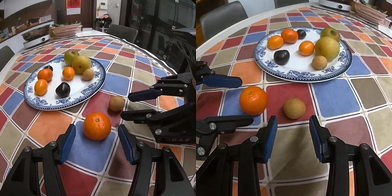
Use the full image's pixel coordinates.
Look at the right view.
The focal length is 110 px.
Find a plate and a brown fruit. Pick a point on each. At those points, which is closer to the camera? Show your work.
Plate: pixel (345, 66), depth ≈ 18.6 cm
Brown fruit: pixel (294, 108), depth ≈ 13.0 cm
Compare the depths: 13.0 < 18.6
Answer: brown fruit
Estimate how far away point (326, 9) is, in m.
0.541
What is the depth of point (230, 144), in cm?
11.9
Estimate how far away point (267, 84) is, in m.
0.179
